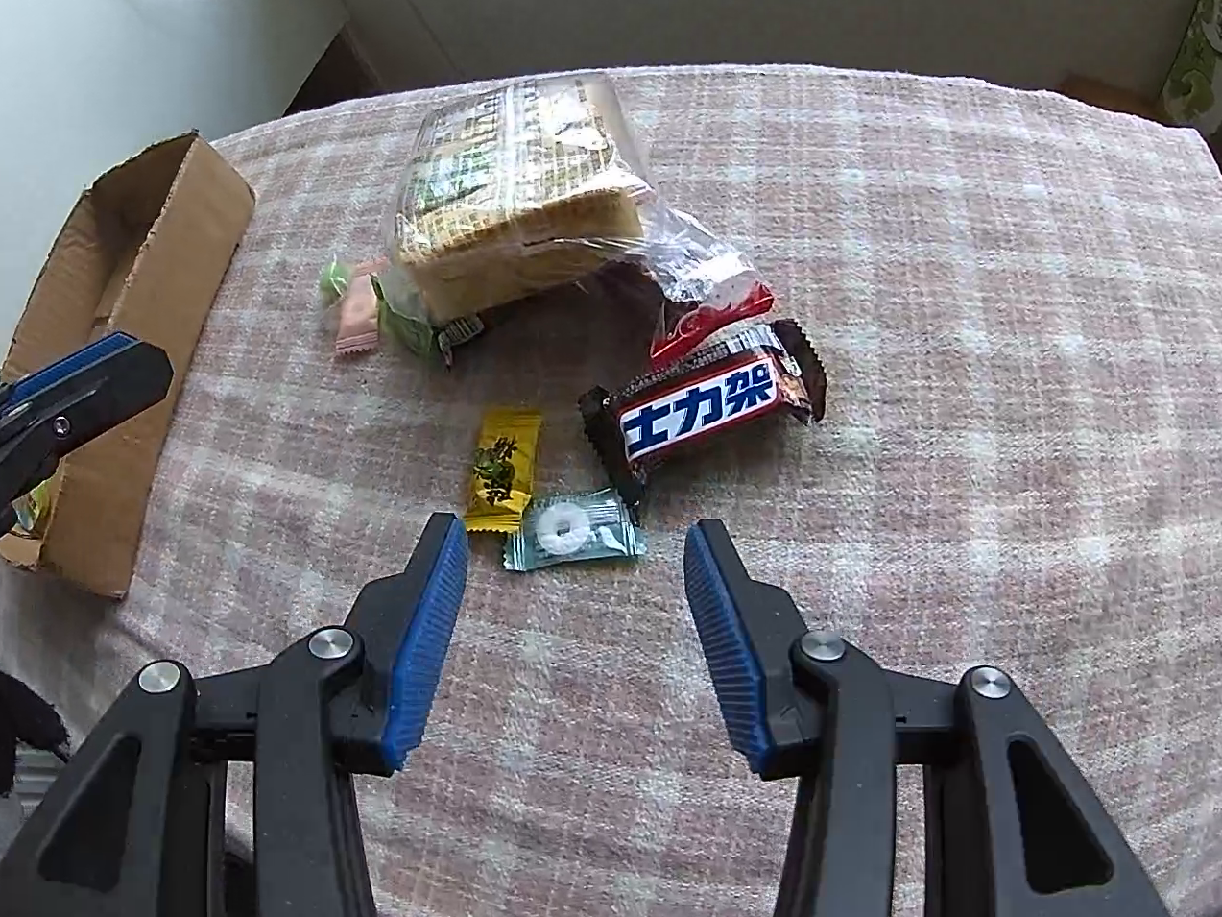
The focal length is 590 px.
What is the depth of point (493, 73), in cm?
71.5
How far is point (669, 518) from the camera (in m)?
0.19
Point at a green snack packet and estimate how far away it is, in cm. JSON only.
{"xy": [563, 527], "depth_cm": 19.0}
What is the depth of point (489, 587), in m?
0.19
